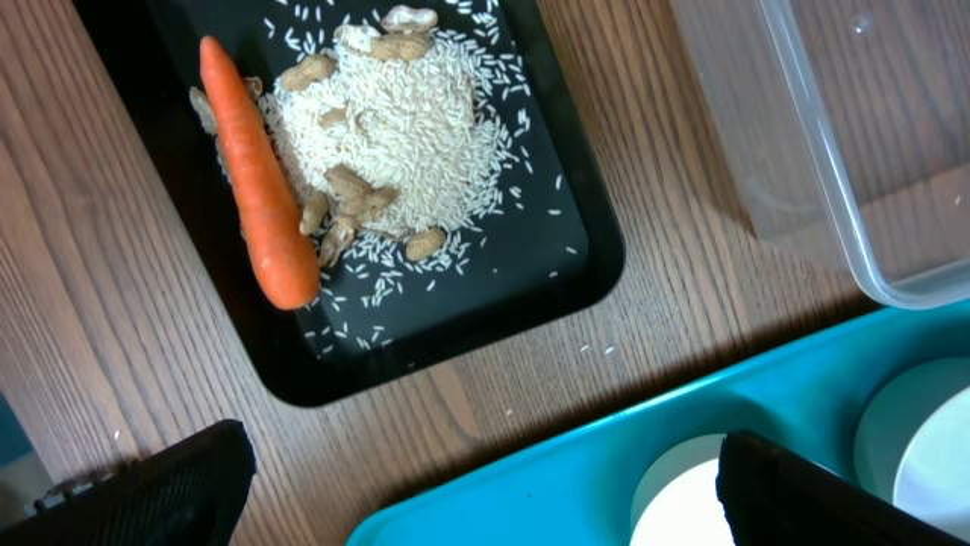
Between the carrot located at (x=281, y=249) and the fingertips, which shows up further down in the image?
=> The fingertips.
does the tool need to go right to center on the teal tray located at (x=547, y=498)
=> Yep.
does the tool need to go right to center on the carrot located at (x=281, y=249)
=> Nope.
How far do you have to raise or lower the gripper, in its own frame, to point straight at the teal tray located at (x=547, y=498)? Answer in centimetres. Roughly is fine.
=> 17 cm down.
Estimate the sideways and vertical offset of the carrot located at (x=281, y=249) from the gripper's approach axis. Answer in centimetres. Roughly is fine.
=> 10 cm left / 2 cm down.
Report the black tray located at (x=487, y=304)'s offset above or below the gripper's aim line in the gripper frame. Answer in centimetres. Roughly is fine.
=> 6 cm down.
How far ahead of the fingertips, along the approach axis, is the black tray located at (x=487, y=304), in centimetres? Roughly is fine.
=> Around 16 cm.
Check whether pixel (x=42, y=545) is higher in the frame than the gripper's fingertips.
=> Nope.
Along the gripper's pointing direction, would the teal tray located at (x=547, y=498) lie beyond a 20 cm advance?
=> Nope.
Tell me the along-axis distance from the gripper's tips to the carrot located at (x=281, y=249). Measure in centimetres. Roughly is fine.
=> Around 15 cm.
